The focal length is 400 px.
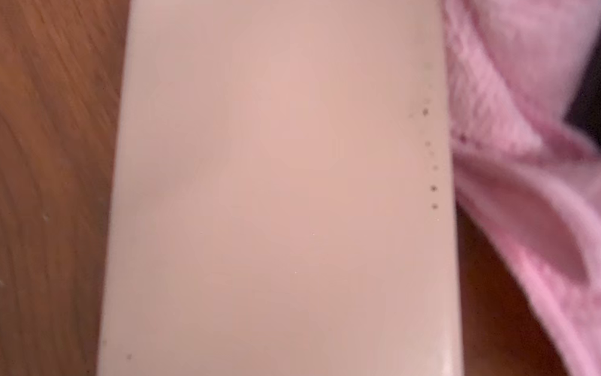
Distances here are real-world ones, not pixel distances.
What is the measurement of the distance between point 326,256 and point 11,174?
8.7 centimetres

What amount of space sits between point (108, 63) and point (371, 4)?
0.07 metres

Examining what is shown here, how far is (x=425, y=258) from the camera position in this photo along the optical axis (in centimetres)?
7.8

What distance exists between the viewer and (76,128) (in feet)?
0.35

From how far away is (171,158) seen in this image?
0.08 m

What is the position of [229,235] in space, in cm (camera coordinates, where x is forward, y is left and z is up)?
(7.7, 1.4, -0.9)

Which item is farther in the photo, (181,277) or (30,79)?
(30,79)

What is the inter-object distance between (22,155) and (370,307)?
96mm

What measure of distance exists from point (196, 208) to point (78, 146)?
2.00 inches

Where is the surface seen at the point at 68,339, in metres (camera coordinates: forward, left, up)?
(0.096, 0.058, -0.036)

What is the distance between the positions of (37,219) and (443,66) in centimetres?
10.4

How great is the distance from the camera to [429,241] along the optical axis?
78 millimetres

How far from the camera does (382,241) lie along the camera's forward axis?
78mm

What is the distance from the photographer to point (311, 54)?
0.09 meters

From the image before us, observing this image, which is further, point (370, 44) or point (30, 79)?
point (30, 79)

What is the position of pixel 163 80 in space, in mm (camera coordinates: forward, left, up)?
(83, 29, 20)

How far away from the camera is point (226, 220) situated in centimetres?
7.7

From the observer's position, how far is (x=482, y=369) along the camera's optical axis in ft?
0.34

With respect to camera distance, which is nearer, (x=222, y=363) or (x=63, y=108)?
(x=222, y=363)

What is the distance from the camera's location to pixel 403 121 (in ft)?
0.27

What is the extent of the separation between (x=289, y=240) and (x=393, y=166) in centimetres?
2.5
